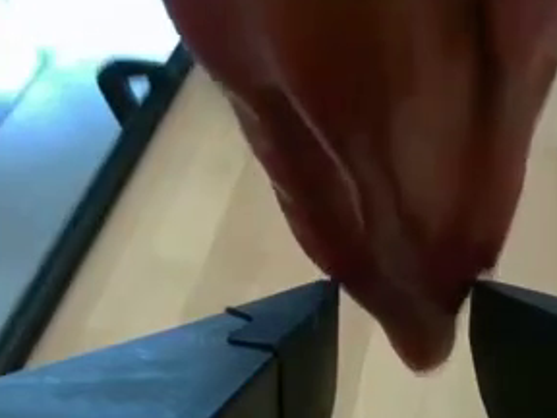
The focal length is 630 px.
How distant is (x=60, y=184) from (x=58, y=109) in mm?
370

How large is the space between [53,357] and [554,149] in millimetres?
415

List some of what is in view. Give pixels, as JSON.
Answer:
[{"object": "red chili", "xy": [376, 80]}]

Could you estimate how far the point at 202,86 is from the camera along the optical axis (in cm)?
63.6

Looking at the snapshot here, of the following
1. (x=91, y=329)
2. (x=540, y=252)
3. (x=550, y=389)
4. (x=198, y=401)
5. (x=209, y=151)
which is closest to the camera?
(x=198, y=401)

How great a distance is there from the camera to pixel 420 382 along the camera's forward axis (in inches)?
15.62

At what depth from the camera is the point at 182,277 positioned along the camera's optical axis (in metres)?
0.493

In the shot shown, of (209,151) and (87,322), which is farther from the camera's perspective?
(209,151)

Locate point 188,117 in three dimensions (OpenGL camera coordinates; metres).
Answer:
(-0.084, 0.088, -0.610)

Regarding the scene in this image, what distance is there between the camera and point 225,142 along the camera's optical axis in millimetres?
578

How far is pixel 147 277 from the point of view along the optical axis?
50.0 centimetres

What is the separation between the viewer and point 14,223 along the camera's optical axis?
1.848 meters

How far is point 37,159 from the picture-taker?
200.6cm

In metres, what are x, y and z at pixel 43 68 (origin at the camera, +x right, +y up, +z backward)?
(-0.831, 0.502, -2.336)

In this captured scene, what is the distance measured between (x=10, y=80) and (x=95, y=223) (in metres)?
2.013

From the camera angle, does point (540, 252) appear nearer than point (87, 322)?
Yes

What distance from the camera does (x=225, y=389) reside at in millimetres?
52
